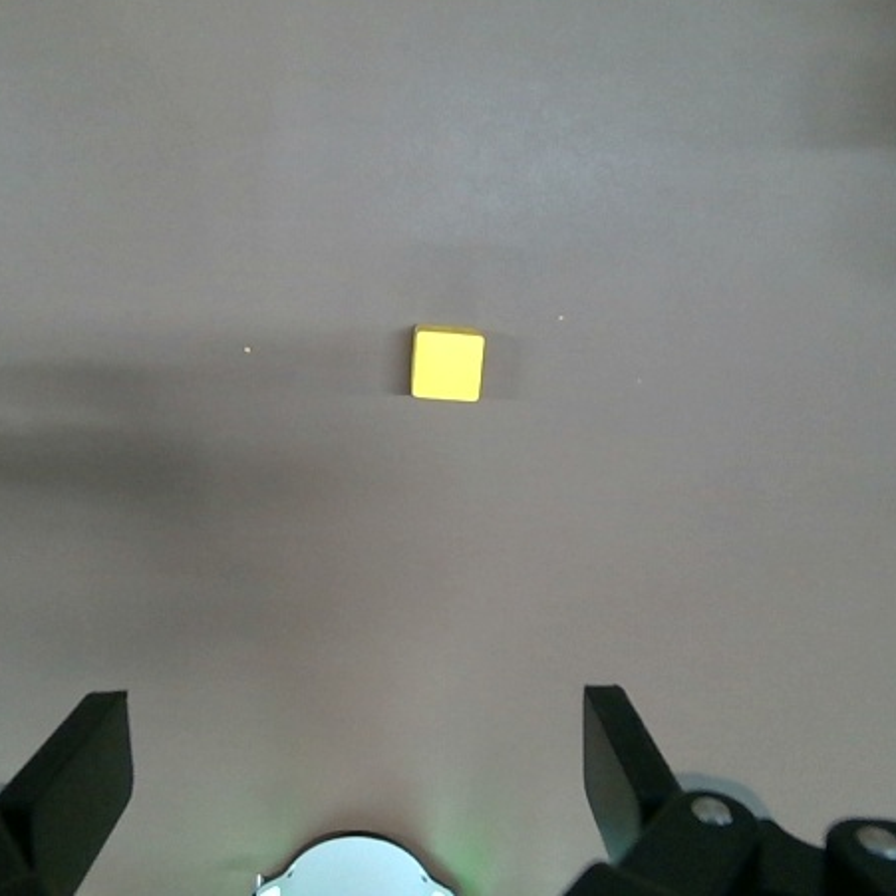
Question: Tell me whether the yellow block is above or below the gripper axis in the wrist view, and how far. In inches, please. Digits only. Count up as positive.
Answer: +2.2

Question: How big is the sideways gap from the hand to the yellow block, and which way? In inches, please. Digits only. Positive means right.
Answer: +1.7

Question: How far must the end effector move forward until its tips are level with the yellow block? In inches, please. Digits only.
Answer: 16.2

